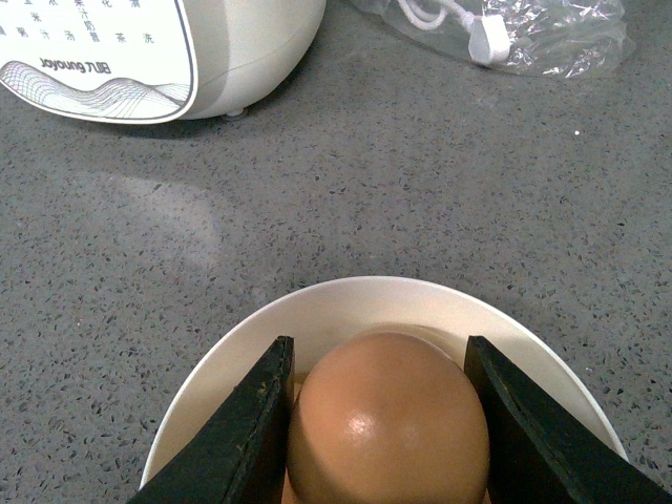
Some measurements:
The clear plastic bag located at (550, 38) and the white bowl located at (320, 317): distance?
27.6 centimetres

